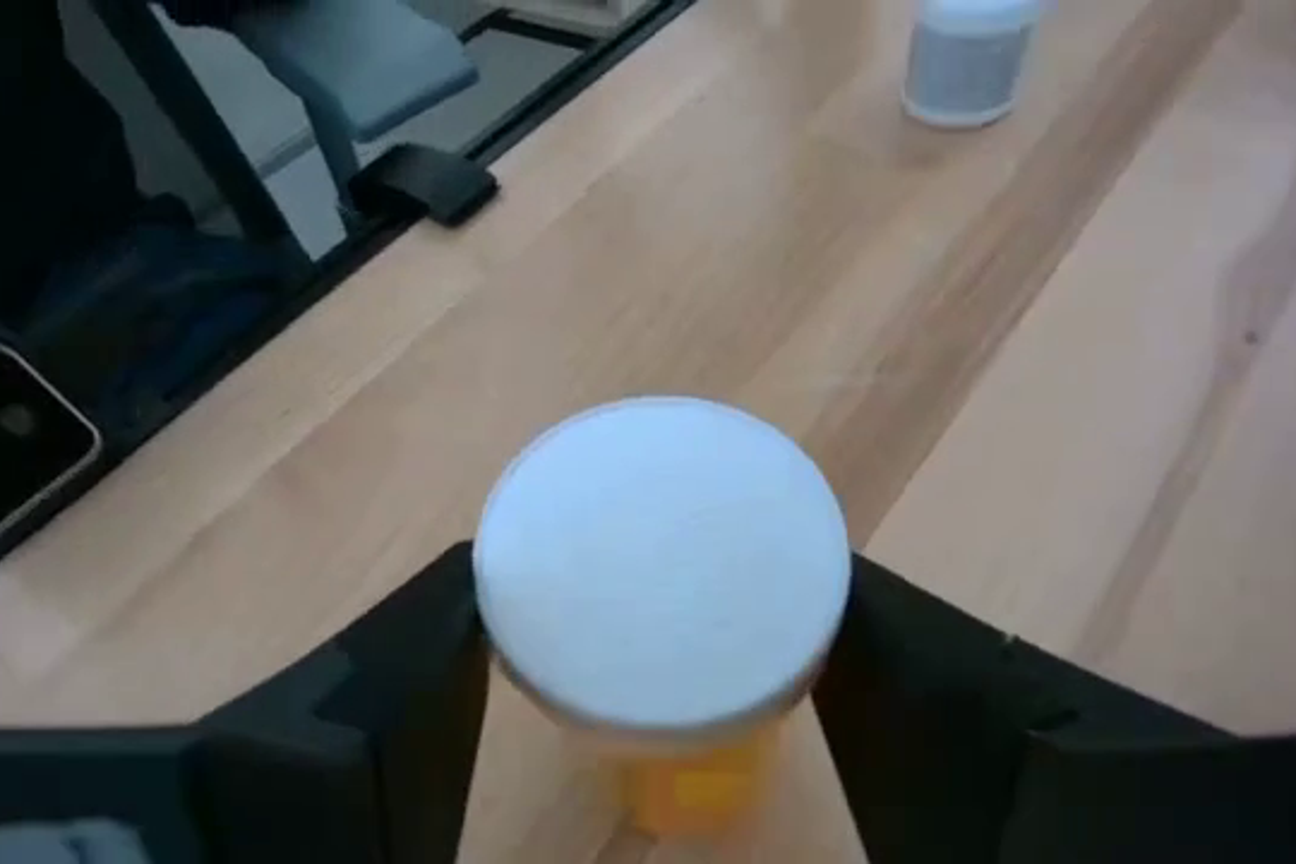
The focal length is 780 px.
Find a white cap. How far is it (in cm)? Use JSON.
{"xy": [661, 565], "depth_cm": 8.8}
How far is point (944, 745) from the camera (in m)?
0.07
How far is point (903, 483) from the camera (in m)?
0.17
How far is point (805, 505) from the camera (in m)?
0.09
